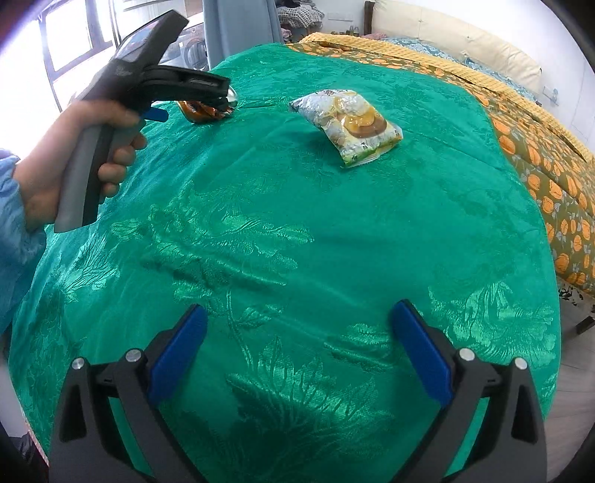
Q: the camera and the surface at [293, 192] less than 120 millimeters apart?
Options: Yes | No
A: No
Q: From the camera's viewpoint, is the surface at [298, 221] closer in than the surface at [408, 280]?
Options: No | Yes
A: No
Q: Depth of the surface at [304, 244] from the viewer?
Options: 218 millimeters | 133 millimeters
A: 133 millimeters
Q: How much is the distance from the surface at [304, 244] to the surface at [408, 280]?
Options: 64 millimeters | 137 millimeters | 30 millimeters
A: 64 millimeters
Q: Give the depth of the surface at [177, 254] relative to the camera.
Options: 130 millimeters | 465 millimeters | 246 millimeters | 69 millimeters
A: 130 millimeters
